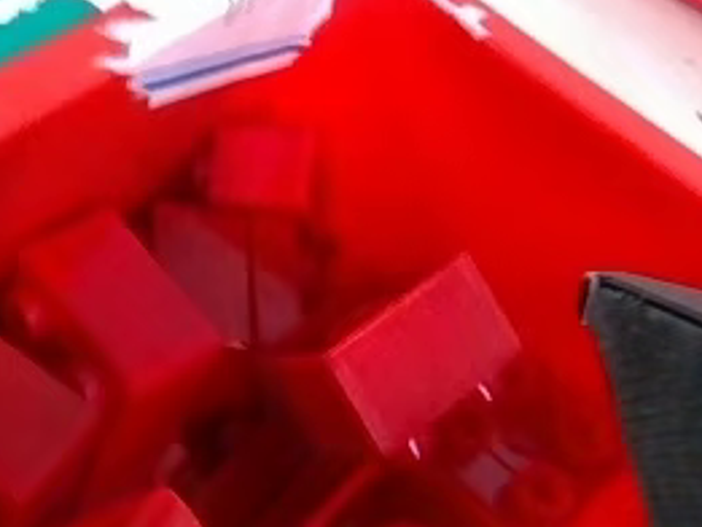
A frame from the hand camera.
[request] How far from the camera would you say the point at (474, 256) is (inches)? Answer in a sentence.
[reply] I'd say 8.7 in.
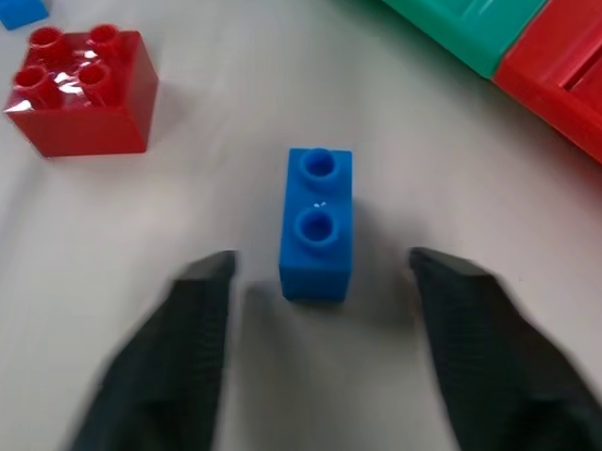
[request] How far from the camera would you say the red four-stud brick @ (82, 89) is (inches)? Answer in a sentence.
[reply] I'd say 4.6 in.
